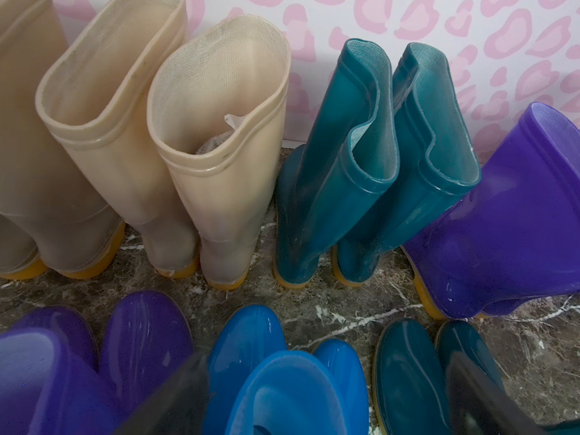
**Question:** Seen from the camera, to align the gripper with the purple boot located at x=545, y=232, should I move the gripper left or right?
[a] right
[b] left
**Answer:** [a]

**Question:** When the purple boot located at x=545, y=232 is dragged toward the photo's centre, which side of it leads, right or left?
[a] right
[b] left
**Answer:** [b]

